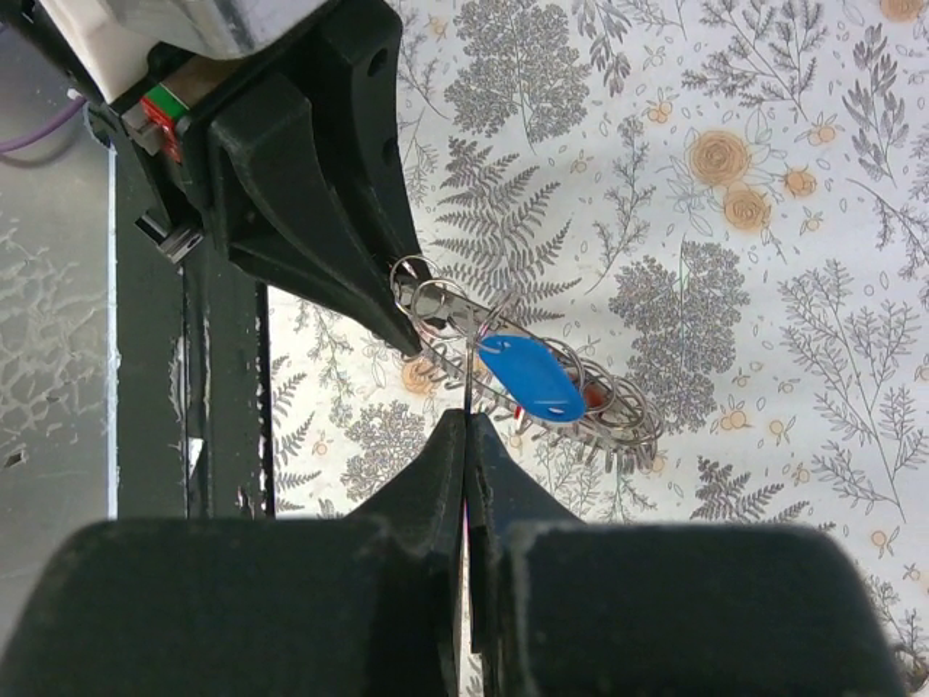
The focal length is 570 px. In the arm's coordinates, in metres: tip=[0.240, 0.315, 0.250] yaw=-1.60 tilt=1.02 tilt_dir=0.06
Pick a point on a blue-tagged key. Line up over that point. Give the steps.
Blue-tagged key: pixel (520, 362)
Where the gripper would land: (526, 430)
Offset right in the picture ≈ 0.013 m
Offset up in the picture ≈ 0.019 m
Picture right, in the arm's axes = (cos(yaw), sin(yaw)) = (cos(-1.60), sin(-1.60)) = (-0.029, -1.000)
Picture up, in the arm's axes = (-sin(yaw), cos(yaw)) = (1.000, -0.029)
Move = offset right × picture right + offset up × picture up = 0.013 × (-0.029, -1.000) + 0.019 × (1.000, -0.029) = (0.019, -0.014) m
New position = tip + move = (0.240, 0.315) + (0.019, -0.014) = (0.259, 0.301) m
Length of the move = √(0.019² + (-0.014)²) = 0.024 m
Lined up already (within 0.02 m)? 0.024 ≥ 0.02, so no
